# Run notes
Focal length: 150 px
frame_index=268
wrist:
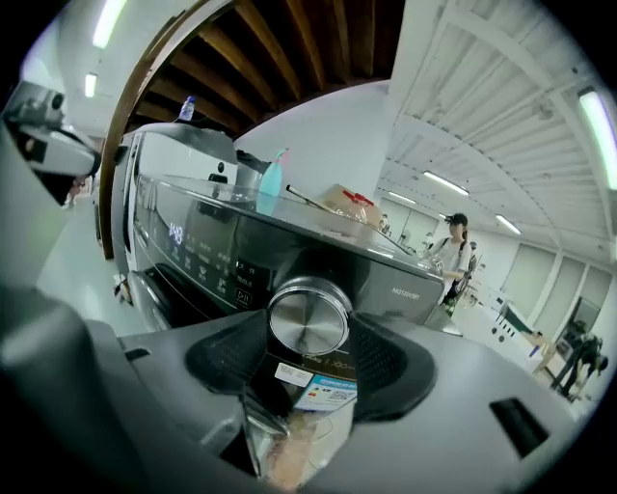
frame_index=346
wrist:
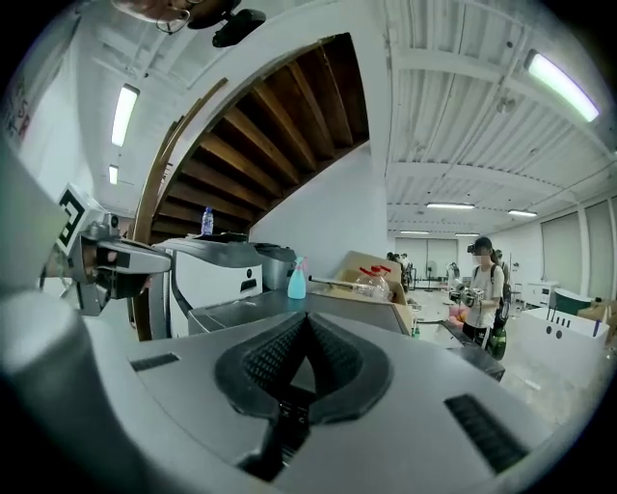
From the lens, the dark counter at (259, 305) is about 502 mm away.
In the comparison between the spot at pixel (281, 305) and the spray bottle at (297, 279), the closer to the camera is the spot at pixel (281, 305).
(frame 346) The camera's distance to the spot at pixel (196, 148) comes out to 794 mm.
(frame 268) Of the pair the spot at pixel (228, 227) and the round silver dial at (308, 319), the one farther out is the spot at pixel (228, 227).
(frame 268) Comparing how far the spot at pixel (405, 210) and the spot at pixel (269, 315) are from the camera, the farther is the spot at pixel (405, 210).
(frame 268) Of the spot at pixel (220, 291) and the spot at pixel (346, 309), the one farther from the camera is the spot at pixel (220, 291).
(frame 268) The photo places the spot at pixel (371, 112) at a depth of 1242 mm.
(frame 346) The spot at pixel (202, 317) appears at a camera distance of 326 mm.
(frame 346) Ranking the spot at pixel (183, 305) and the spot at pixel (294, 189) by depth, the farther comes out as the spot at pixel (294, 189).
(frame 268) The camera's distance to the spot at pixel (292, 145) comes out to 1452 mm.
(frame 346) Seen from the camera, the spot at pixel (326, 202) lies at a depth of 1755 mm.
